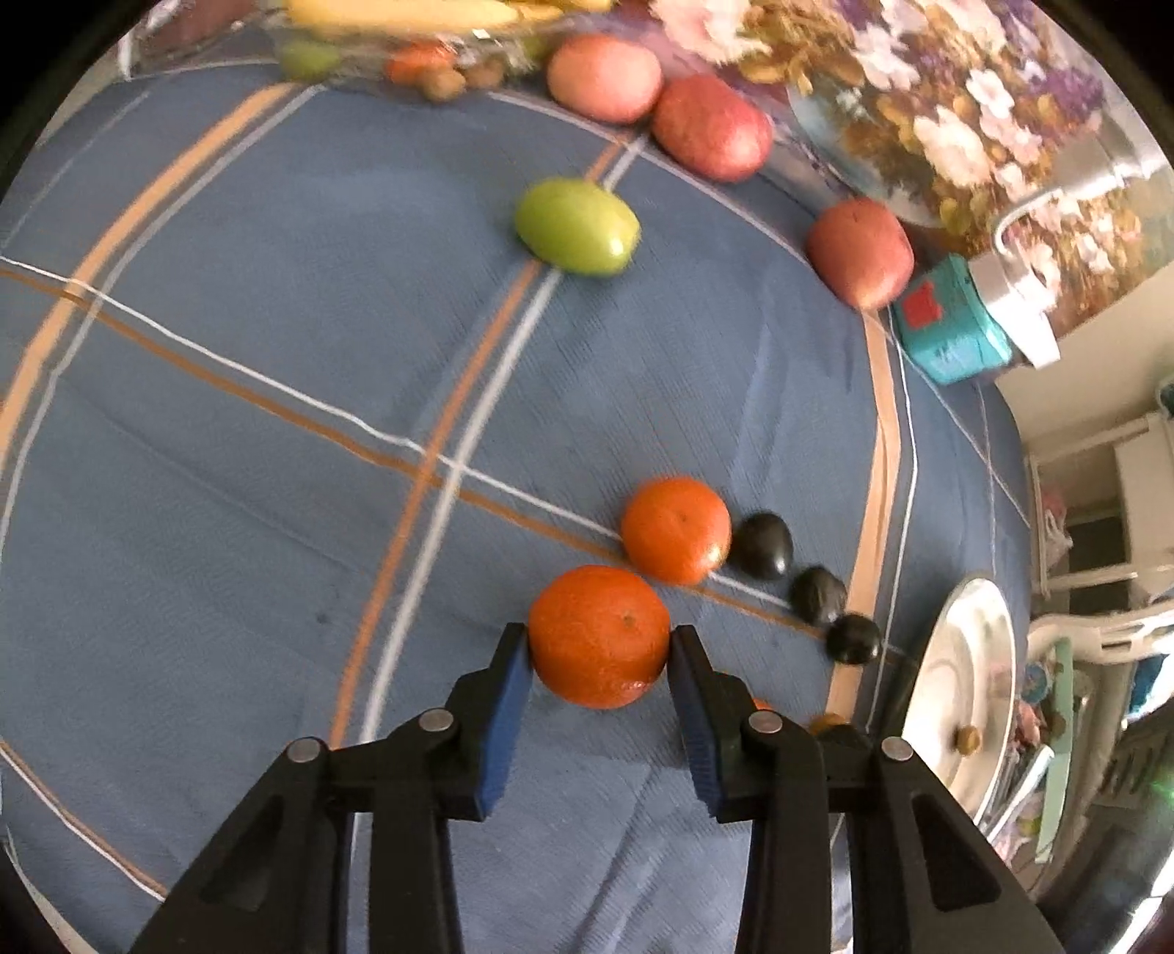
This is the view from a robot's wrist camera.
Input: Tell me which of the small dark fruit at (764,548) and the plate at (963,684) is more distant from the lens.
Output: It would be the plate.
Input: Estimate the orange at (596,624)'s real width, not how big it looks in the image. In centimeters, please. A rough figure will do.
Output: 3 cm wide.
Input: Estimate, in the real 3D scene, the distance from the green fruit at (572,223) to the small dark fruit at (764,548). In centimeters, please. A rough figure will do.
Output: Around 14 cm.
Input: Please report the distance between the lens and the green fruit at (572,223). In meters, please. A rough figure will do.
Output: Somewhere near 0.14 m.
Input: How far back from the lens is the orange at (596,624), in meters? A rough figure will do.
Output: Looks like 0.11 m.
